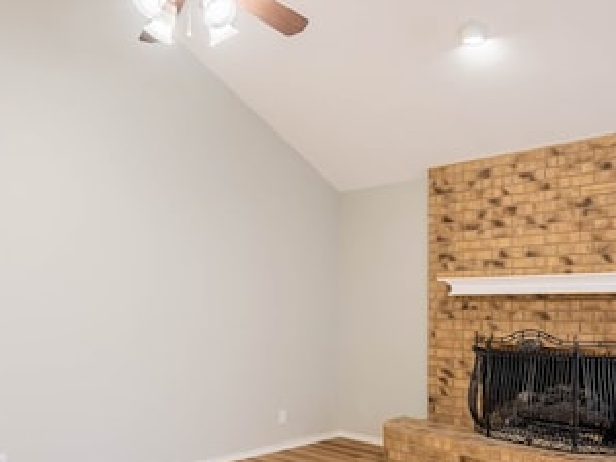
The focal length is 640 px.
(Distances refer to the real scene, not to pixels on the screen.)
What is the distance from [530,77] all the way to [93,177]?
9.88 feet

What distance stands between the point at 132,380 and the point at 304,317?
1900mm

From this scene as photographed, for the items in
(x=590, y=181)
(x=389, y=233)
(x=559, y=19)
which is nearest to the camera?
(x=559, y=19)

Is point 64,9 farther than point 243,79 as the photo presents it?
No

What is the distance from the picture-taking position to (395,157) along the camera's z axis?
223 inches

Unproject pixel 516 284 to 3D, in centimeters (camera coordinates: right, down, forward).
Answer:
(154, 41, 483)

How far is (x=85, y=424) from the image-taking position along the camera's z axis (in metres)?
4.22

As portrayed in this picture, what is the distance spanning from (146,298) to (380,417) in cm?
249

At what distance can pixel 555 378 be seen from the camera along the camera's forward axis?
183 inches

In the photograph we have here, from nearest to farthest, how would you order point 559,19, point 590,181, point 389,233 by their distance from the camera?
point 559,19, point 590,181, point 389,233

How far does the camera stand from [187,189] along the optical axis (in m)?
5.10

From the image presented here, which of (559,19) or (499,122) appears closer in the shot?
(559,19)

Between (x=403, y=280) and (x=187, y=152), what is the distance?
7.22 ft

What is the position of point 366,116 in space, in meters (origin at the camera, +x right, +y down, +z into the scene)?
(0.45, -0.90, 5.29)

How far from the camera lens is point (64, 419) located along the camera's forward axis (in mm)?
4119

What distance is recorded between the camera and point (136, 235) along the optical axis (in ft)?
15.4

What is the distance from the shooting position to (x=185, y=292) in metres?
4.97

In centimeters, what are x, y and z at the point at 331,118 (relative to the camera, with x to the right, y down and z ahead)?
(18, -91, 547)

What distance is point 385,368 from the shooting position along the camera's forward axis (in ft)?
19.1

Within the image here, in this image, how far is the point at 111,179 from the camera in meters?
4.60

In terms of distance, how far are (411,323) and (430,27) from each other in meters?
2.52

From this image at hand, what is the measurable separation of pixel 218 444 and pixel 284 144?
2725mm

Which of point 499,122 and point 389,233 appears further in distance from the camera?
point 389,233
